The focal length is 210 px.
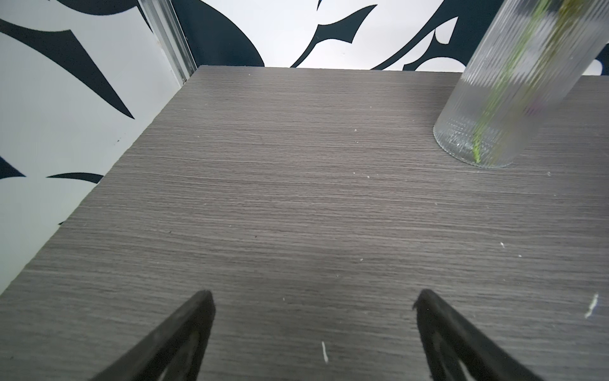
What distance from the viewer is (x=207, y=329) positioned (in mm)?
94

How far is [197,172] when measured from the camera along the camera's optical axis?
9.30 inches

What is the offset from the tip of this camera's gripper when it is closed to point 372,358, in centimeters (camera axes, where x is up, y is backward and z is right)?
(-5.2, -3.9, 3.8)

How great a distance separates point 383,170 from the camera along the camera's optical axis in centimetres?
22.9

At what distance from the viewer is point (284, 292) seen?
157 mm

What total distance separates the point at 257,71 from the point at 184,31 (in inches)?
6.22

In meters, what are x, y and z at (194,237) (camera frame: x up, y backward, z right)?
(-0.046, -0.187, -0.104)

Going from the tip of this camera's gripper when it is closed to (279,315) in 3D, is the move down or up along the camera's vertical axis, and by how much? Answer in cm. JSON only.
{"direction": "down", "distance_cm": 3.6}

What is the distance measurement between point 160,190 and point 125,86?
0.706 ft

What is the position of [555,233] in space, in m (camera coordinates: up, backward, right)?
(-0.041, -0.179, 0.205)

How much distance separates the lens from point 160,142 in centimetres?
26.8

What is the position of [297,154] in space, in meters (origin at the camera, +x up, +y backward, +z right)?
(0.030, -0.248, -0.018)

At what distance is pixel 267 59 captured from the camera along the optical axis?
0.41m

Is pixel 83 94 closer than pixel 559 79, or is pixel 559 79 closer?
pixel 559 79

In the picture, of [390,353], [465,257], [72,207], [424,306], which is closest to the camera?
[424,306]

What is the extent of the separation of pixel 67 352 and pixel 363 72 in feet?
1.44

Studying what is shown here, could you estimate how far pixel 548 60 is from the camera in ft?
0.54

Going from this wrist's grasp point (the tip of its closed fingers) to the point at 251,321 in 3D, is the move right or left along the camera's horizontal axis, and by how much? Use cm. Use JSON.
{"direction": "left", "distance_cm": 4.1}

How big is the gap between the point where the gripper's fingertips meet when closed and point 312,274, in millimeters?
73

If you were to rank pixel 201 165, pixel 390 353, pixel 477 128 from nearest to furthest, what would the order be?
1. pixel 390 353
2. pixel 477 128
3. pixel 201 165

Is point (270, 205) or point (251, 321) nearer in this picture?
point (251, 321)

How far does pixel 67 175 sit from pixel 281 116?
0.27 meters

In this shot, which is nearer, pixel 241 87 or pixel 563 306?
pixel 563 306

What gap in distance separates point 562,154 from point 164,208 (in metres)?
0.43

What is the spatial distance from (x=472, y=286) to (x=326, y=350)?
112 mm

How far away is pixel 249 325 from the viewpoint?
0.475ft

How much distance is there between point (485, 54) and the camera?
18.9cm
